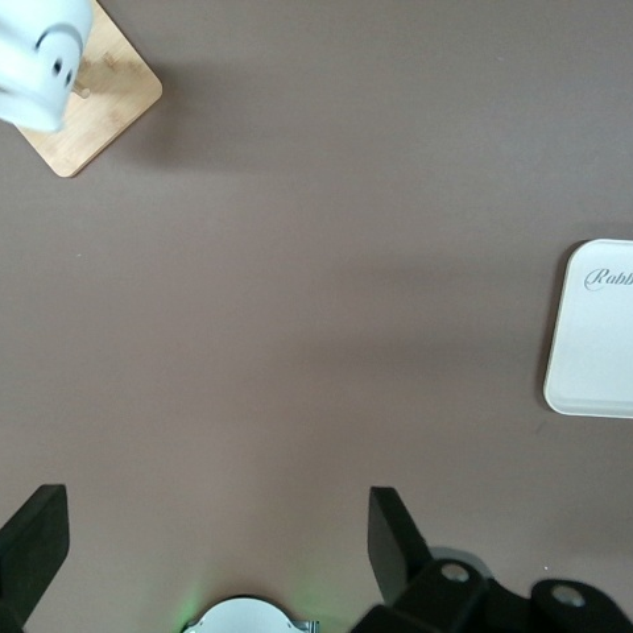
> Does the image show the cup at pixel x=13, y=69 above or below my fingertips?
above
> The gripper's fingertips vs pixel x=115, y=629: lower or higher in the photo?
higher
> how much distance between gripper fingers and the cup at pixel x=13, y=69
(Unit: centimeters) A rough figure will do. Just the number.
29
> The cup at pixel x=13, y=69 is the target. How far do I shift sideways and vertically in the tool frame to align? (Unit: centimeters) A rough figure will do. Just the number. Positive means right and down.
[-13, -20]
